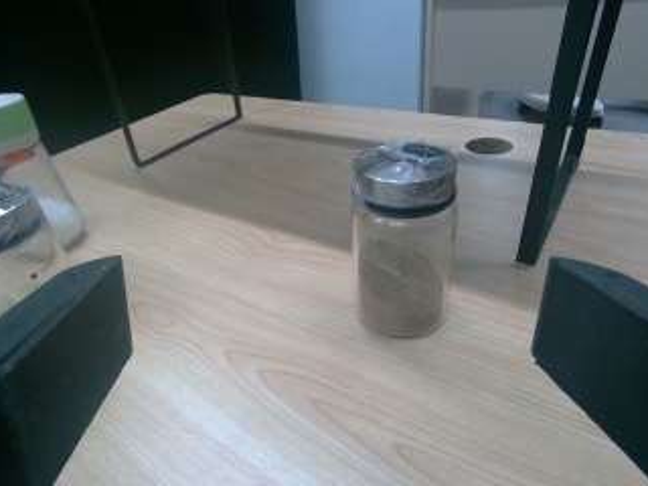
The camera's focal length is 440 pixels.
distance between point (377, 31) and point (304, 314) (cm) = 172.9
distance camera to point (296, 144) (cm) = 66.8
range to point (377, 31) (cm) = 179.5
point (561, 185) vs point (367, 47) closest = point (561, 185)
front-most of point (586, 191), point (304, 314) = point (304, 314)
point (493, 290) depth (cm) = 34.3
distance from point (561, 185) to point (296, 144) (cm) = 36.2
